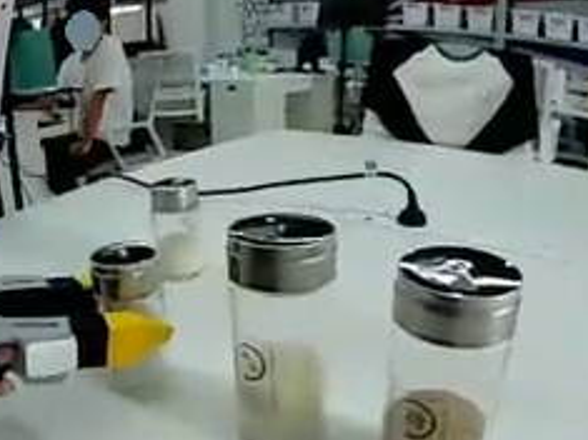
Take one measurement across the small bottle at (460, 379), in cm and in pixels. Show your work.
Actual span ~ 4.8 cm
Opposite edges: (390, 372), (500, 383)
Span in the image = sqrt((500 - 390)**2 + (383 - 372)**2) = 111 px
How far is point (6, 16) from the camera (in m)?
0.644
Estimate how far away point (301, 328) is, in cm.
25.2
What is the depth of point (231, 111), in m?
3.546
